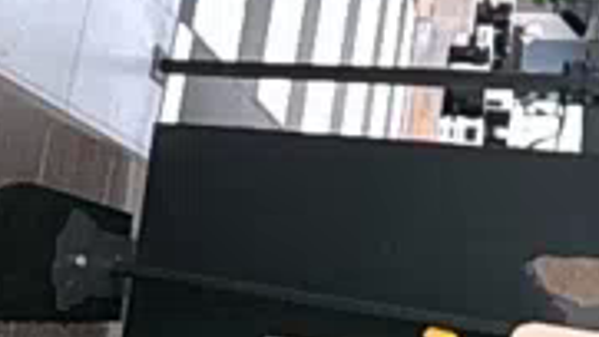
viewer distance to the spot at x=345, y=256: 47.7 centimeters.
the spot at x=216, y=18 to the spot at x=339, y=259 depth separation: 194.0 centimeters.
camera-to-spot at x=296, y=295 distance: 46.6 centimeters.
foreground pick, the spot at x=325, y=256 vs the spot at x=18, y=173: The spot at x=18, y=173.
